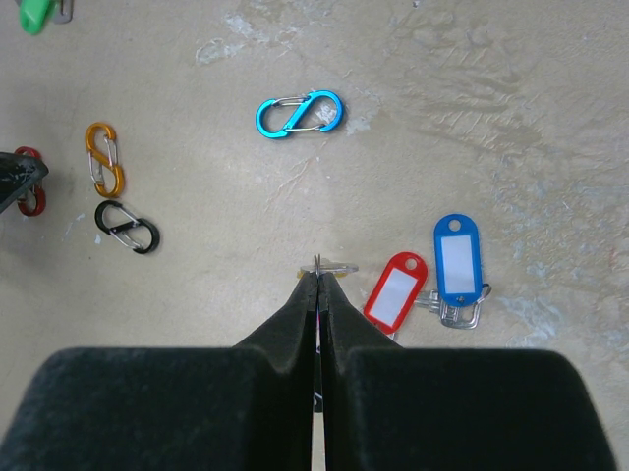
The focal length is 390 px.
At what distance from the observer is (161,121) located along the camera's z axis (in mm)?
249

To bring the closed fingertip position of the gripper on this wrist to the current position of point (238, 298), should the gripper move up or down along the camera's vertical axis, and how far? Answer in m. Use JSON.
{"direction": "down", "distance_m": 0.021}

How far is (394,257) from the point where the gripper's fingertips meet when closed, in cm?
7.5

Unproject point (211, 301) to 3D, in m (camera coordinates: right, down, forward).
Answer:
(-0.071, 0.040, 0.250)

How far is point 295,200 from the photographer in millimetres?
227

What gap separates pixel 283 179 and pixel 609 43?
0.172 m

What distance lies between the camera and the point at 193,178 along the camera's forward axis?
0.246 meters

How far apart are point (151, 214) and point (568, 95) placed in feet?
0.817

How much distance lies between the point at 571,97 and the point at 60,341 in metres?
0.368

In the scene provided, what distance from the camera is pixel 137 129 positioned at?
0.836 ft

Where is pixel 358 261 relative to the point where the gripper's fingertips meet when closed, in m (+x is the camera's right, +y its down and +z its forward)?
(0.022, -0.004, 0.070)

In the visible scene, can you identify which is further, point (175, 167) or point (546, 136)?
point (175, 167)

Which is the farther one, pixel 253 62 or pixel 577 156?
pixel 253 62

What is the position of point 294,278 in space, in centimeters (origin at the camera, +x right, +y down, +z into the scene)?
(-1.6, 2.2, 23.1)

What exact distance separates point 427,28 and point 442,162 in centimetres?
6.9

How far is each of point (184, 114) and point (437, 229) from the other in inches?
6.72

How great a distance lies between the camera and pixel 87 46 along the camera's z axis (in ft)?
0.855

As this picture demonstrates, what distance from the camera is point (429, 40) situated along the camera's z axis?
0.198 m

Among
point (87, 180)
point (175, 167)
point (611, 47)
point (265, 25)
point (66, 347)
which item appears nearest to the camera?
point (611, 47)

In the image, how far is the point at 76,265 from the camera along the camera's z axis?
0.281 meters

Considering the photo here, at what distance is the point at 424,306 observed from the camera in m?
0.210

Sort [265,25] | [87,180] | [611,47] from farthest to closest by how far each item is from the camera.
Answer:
[87,180], [265,25], [611,47]

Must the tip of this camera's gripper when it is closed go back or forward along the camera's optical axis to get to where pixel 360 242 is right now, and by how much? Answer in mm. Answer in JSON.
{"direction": "forward", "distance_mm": 68}

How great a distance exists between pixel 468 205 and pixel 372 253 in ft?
0.185

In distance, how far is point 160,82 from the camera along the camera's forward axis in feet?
0.809

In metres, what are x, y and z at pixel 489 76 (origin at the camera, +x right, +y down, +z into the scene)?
(0.084, -0.082, 0.191)

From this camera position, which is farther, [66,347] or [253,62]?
[66,347]
